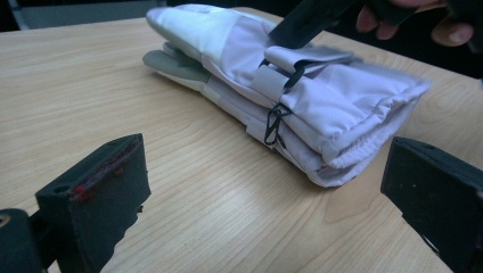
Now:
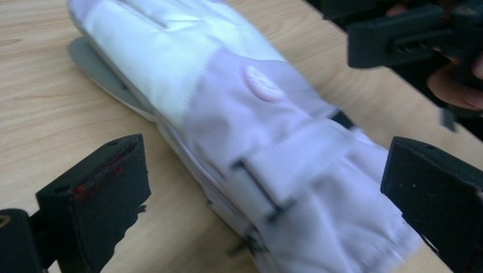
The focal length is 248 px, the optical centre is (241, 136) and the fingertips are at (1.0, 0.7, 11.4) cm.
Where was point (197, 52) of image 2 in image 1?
[228, 18]
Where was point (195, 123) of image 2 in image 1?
[231, 54]
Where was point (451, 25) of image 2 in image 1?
out of view
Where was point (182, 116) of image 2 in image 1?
[221, 51]
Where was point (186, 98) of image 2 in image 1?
[223, 41]
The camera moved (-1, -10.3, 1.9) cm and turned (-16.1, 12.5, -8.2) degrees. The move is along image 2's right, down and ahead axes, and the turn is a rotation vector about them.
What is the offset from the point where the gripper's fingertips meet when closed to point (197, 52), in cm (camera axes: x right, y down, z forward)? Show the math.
Match in image 1: (228, 18)
Lens distortion: small
With the camera's turn undone = (228, 18) rotated by (16.1, -12.5, 8.2) degrees = (191, -95)
Parallax in y = -95 - 52 = -147 px
Pixels from centre = -95 - 136 = -231 px
Depth = (focal length * move down - pixels from centre * move ahead) / parallax = (248 * (-10.3) - (-231) * 1.9) / (-147) = (-2554.4 - (-438.9)) / (-147) = -2115.5 / (-147) = 14.4 cm
Right of the camera = (x - centre x) * depth / focal length = (197 - 241) * 14.4 / 248 = -2.6 cm
Down from the camera = (y - centre y) * depth / focal length = (52 - 136) * 14.4 / 248 = -4.9 cm
From the fingertips = (right, down, depth) - fingertips = (-2.6, -4.9, 14.4) - (1.0, 0.7, 11.4) = (-3.6, -5.6, 3.0) cm
Would closing now pinch that exact spot? no
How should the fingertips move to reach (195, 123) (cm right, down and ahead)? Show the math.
Match in image 1: (231, 54)
Lens distortion: small
With the camera's turn undone = (231, 54) rotated by (16.1, -12.5, 8.2) degrees = (189, -43)
Parallax in y = -43 - 123 = -166 px
Pixels from centre = -43 - 136 = -179 px
Depth = (focal length * move down - pixels from centre * move ahead) / parallax = (248 * (-10.3) - (-179) * 1.9) / (-166) = (-2554.4 - (-340.1)) / (-166) = -2214.3 / (-166) = 13.3 cm
Right of the camera = (x - centre x) * depth / focal length = (195 - 241) * 13.3 / 248 = -2.5 cm
Down from the camera = (y - centre y) * depth / focal length = (123 - 136) * 13.3 / 248 = -0.7 cm
From the fingertips = (right, down, depth) - fingertips = (-2.5, -0.7, 13.3) - (1.0, 0.7, 11.4) = (-3.5, -1.4, 1.9) cm
Would closing now pinch that exact spot? no
